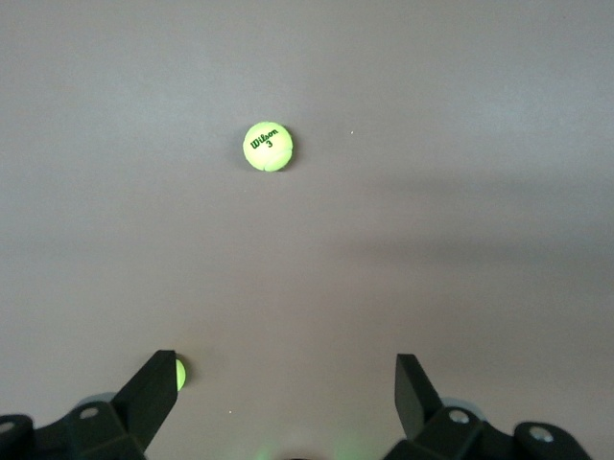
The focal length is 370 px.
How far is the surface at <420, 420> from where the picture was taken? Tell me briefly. 0.117 meters or so.
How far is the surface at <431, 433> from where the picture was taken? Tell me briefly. 0.099 meters or so.
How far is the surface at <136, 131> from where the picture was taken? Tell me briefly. 0.559 meters or so.
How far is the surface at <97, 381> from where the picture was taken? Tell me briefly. 0.670 meters or so.
